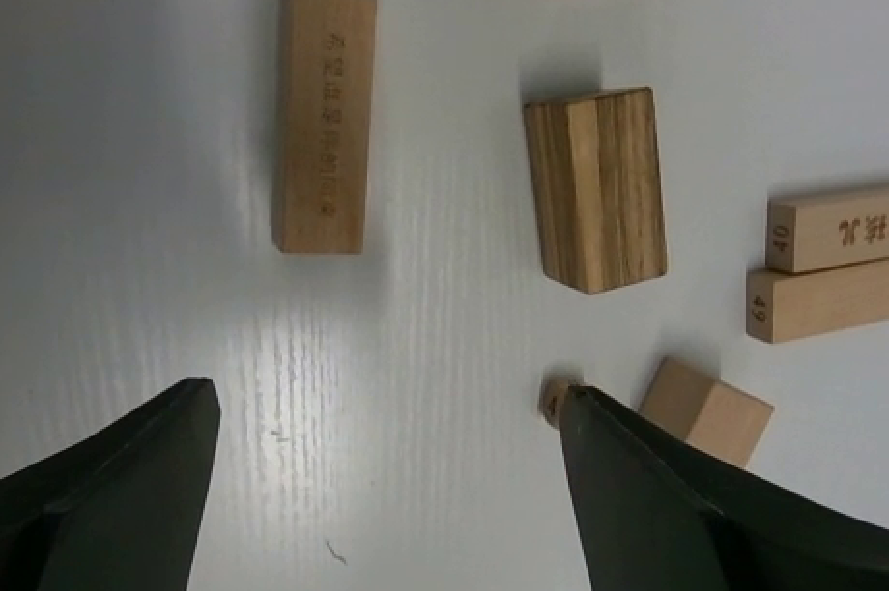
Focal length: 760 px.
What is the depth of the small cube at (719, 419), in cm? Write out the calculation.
True size ≈ 4.0 cm
Edges: (651, 385), (758, 438)
Size in the image = sqrt((758 - 651)^2 + (438 - 385)^2) = 119 px
Depth = focal length * true size / size in the image = 760 * 4.0 / 119 = 25.5 cm
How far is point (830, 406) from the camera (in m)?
0.310
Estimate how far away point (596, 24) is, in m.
0.248
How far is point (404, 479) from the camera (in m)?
0.264
